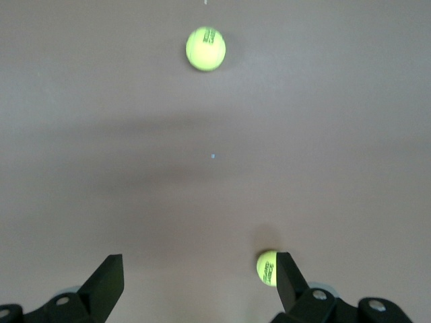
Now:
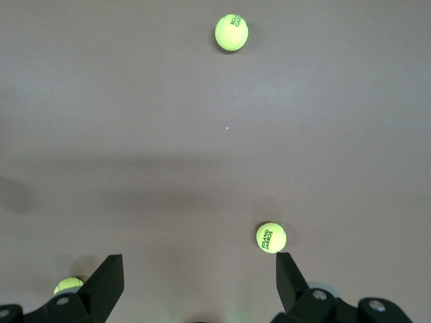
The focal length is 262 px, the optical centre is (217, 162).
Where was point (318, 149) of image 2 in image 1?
[317, 167]
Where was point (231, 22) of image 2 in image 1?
[204, 39]
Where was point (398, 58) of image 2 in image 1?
[400, 57]
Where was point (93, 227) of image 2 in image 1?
[79, 274]
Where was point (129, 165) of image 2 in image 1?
[109, 206]
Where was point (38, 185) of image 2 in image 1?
[10, 237]
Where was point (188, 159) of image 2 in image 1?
[173, 193]
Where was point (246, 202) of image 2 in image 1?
[242, 231]
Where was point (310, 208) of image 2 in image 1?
[311, 230]
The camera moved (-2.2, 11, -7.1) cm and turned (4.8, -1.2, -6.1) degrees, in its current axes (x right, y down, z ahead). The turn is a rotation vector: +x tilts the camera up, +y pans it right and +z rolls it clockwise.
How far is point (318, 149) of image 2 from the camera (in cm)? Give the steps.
Same point in image 1: (317, 167)
Lens distortion: small
Without the rotation = (317, 167) rotated by (-4.8, 1.2, 6.1) degrees = (322, 200)
Shift in y = 200 - 149 = 51 px
Pixels from centre = 200 - 162 = 38 px
Depth = (focal length * move down - pixels from centre * move ahead) / shift = (262 * 11 - 38 * (-7.1)) / 51 = (2882 - (-269.8)) / 51 = 3151.8 / 51 = 61.8 cm
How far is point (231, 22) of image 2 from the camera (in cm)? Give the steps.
Same point in image 1: (204, 39)
Lens distortion: small
Without the rotation = (204, 39) rotated by (-4.8, 1.2, 6.1) degrees = (221, 64)
Shift in y = 64 - 22 = 42 px
Pixels from centre = 64 - 162 = -98 px
Depth = (focal length * move down - pixels from centre * move ahead) / shift = (262 * 11 - (-98) * (-7.1)) / 42 = (2882 - 695.8) / 42 = 2186.2 / 42 = 52.1 cm
